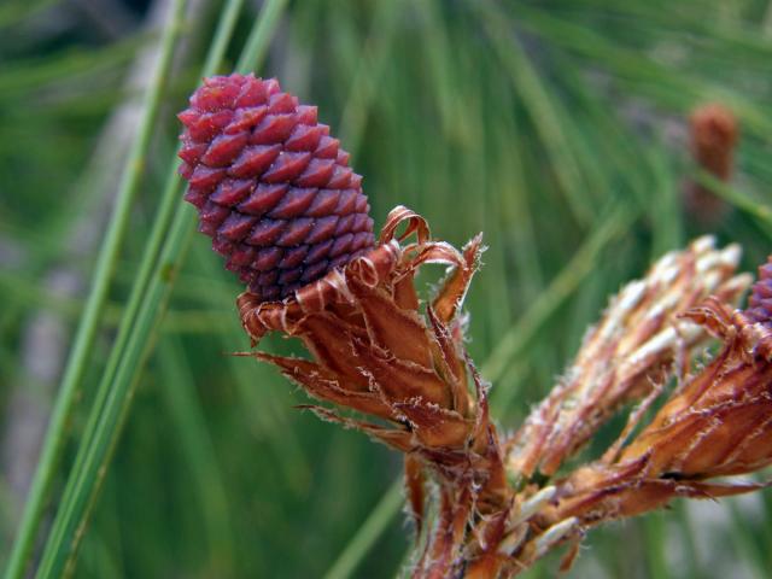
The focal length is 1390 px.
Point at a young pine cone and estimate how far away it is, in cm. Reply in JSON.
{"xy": [270, 185], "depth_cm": 9.1}
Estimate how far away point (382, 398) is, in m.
0.095
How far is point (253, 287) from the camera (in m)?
0.095
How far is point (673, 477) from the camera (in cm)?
9.9
